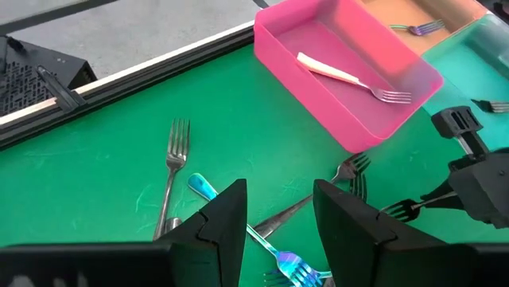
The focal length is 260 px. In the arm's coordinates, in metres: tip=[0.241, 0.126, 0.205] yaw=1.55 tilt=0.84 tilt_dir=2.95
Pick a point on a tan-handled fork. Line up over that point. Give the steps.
Tan-handled fork: at (387, 96)
Where the gripper would land: (231, 245)
Offset right in the image ≈ 0.253 m
Offset up in the image ≈ 0.242 m
Image right, in the arm's axes = (cos(yaw), sin(yaw)) = (cos(1.55), sin(1.55)) = (0.021, 1.000)
Image up, in the arm's axes = (-sin(yaw), cos(yaw)) = (-1.000, 0.021)
Move = offset right * image right + offset up * image up = 0.253 * (0.021, 1.000) + 0.242 * (-1.000, 0.021) = (-0.237, 0.258) m
New position = tip + move = (0.241, 0.126) + (-0.237, 0.258) = (0.004, 0.384) m
Length of the move = sqrt((-0.237)^2 + 0.258^2) = 0.350 m
Lined up already (within 0.02 m)? 0.350 >= 0.02, so no
